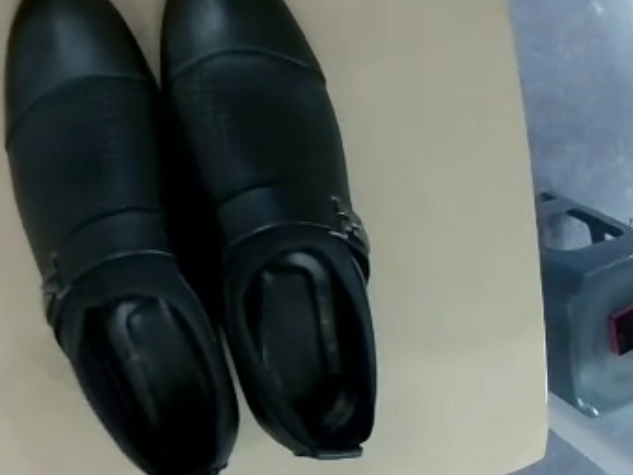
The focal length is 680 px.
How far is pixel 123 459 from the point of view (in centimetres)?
37.9

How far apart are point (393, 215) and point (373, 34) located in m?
0.102

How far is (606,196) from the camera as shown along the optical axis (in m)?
1.359

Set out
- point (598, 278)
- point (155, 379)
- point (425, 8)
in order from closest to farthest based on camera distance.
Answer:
1. point (155, 379)
2. point (425, 8)
3. point (598, 278)

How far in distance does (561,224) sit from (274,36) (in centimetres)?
111.5

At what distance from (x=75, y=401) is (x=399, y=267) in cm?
20.4

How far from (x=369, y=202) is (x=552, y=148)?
3.486 feet

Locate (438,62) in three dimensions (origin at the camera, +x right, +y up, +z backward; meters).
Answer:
(0.068, 0.099, -0.372)

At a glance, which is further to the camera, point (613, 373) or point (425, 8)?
point (613, 373)

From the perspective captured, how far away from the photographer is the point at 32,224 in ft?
1.024

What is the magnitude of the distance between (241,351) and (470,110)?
0.617ft

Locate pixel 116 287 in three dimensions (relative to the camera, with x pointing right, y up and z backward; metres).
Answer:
(-0.086, -0.020, -0.283)

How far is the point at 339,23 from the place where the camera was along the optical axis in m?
0.361

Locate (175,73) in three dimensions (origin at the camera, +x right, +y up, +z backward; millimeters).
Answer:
(-70, 84, -335)

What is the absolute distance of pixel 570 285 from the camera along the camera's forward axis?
1.003 metres

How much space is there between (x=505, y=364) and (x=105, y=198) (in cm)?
25.6

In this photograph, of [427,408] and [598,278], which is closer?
[427,408]

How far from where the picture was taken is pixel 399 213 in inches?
15.02

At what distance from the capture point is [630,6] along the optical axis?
4.286ft

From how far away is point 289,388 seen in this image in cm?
32.0

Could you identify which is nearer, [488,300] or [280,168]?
[280,168]

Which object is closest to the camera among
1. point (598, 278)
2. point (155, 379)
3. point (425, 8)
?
point (155, 379)

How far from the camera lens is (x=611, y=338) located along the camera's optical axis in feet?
3.324
